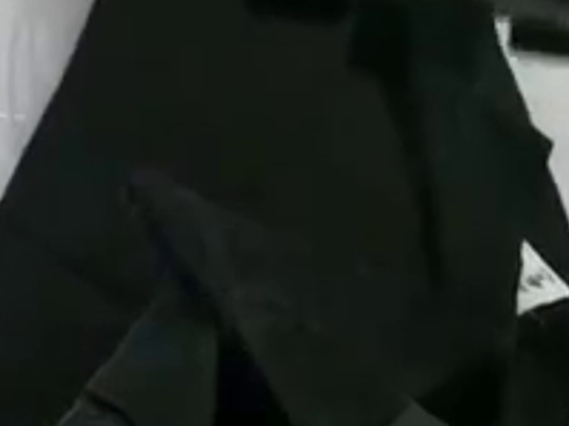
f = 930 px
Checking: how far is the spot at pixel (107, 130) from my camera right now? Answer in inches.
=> 14.4
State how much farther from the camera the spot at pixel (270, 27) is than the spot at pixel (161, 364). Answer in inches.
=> 13.8
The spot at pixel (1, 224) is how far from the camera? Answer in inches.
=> 12.7
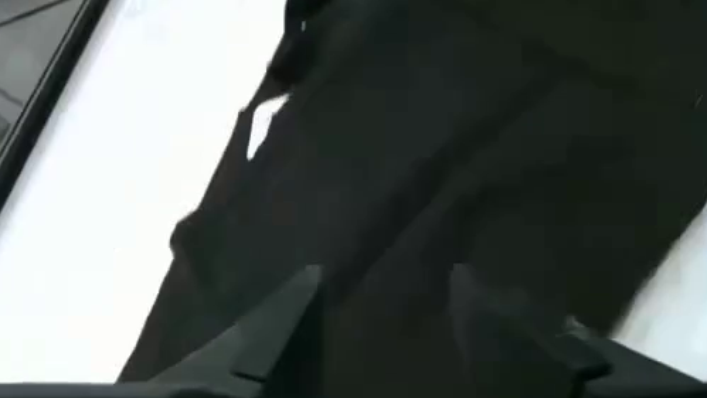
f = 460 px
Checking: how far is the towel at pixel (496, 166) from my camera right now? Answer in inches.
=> 8.3
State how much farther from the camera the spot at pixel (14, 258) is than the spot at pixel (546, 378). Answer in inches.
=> 10.9
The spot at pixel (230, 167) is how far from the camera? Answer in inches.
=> 11.2
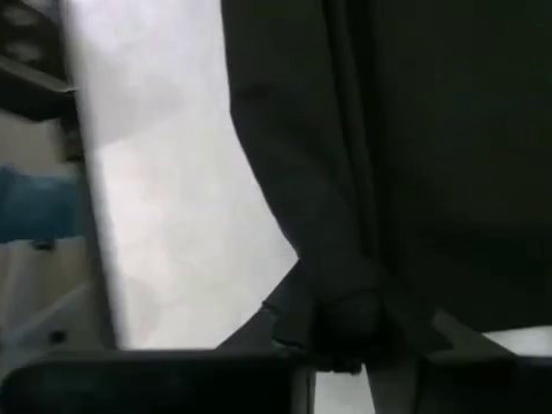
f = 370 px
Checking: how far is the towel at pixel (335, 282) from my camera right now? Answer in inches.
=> 3.3
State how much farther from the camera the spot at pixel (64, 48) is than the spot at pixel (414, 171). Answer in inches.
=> 2.6
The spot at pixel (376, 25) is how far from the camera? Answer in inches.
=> 5.3
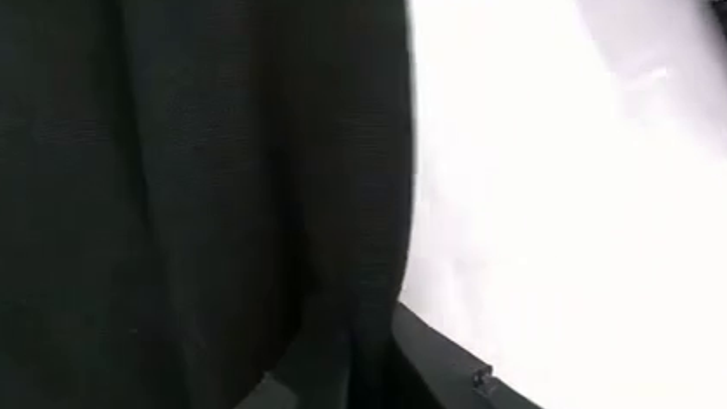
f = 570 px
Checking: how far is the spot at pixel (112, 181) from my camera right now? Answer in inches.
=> 4.2
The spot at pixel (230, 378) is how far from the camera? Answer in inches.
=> 4.3
